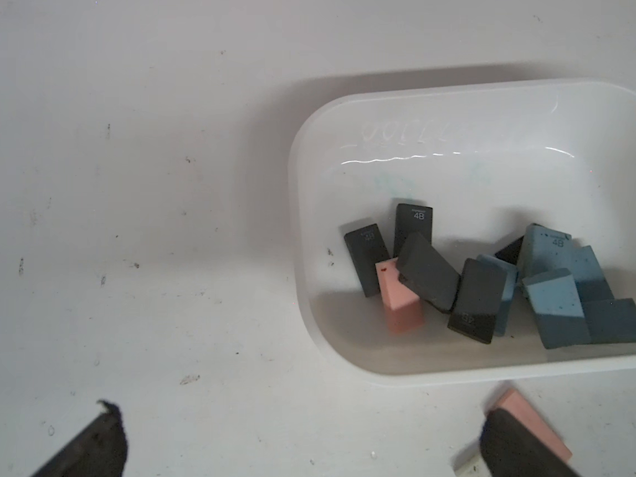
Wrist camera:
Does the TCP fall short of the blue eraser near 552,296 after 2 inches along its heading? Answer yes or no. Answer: Yes.
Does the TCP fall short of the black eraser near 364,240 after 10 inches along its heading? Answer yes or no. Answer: No.
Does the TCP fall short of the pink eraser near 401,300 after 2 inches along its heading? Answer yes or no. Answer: Yes.
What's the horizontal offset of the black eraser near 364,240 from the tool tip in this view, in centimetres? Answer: 4.8 centimetres to the right.
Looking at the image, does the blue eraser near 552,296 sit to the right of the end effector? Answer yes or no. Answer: Yes.
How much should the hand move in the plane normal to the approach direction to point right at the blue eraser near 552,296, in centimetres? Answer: 15.1 centimetres to the right; 5.1 centimetres down.
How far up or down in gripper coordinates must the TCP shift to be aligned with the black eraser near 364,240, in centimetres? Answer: 4.7 centimetres down.
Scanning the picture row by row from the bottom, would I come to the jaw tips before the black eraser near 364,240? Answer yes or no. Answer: Yes.
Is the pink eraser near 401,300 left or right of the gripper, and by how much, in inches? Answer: 2.7 inches to the right.
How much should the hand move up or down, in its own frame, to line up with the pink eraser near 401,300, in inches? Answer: 2.7 inches down.
